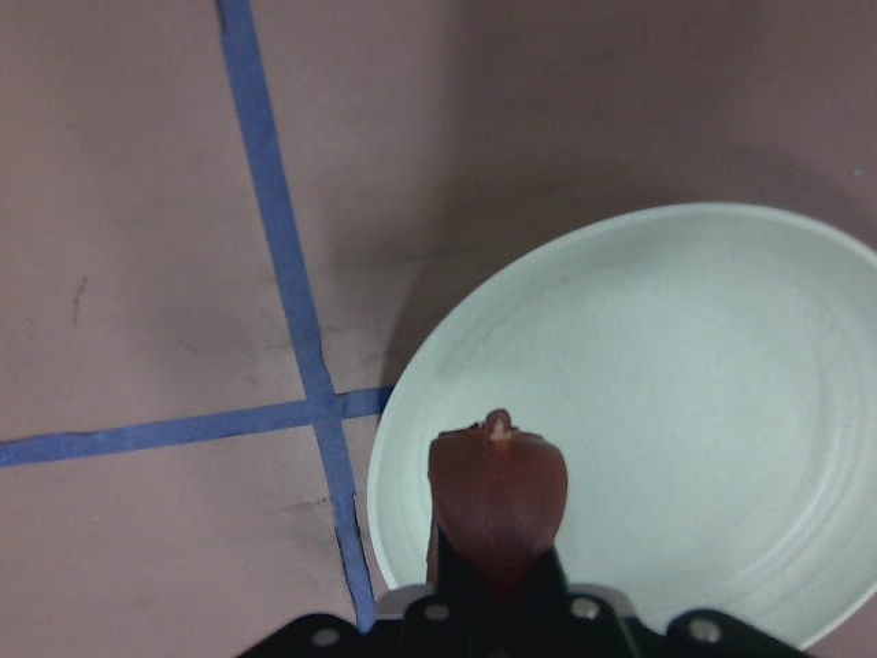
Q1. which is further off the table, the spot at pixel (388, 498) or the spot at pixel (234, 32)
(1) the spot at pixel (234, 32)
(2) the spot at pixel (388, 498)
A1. (2) the spot at pixel (388, 498)

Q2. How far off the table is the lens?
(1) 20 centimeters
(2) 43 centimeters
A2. (1) 20 centimeters

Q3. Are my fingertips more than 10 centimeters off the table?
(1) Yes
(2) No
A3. (2) No

